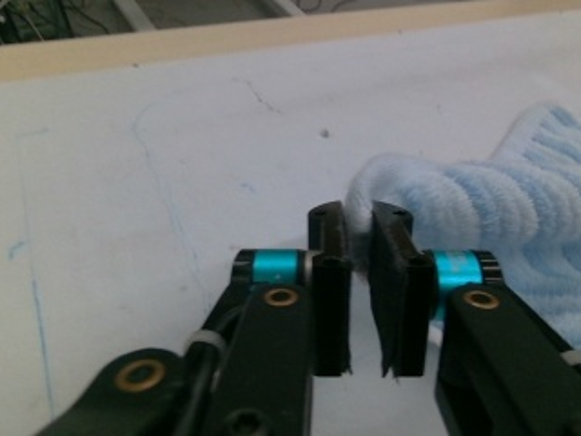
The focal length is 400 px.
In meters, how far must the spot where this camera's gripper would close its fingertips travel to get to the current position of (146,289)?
0.085

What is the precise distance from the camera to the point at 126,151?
199mm

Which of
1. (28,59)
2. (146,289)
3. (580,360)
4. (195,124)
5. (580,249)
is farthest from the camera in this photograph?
(28,59)

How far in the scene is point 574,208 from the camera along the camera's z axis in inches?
6.63

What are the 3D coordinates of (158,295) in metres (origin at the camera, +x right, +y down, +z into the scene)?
(-0.049, 0.029, 0.153)

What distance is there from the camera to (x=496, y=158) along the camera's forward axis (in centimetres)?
21.9

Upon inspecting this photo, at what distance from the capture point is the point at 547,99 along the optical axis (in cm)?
26.8

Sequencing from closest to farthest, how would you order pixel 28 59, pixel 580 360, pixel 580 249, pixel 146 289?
pixel 580 360
pixel 146 289
pixel 580 249
pixel 28 59

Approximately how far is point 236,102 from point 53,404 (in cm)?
16.8

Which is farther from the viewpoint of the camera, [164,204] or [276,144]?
[276,144]

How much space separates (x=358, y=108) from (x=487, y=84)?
109 mm

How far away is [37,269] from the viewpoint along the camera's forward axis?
15.6 centimetres

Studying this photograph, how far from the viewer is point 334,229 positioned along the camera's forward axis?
0.095 metres

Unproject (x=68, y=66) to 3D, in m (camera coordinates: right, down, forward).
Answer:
(-0.131, -0.090, 0.241)

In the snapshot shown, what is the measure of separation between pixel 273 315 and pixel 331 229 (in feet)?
0.112

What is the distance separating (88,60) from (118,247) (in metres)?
0.146

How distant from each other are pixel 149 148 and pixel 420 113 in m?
0.160

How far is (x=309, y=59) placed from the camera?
0.886ft

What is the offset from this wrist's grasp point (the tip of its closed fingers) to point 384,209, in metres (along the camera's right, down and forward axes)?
(0.010, -0.010, 0.000)

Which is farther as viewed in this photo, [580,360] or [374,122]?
[374,122]

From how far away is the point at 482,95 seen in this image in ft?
0.864

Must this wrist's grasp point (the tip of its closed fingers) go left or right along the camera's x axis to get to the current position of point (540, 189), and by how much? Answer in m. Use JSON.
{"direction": "right", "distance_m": 0.093}

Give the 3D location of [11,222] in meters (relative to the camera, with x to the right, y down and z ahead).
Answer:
(-0.113, 0.002, 0.168)

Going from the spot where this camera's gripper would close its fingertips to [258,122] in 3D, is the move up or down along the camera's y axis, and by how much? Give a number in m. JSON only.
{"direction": "up", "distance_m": 0.061}

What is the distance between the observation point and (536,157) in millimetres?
220

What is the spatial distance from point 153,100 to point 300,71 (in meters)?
0.095

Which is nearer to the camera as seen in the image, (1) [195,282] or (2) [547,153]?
(1) [195,282]
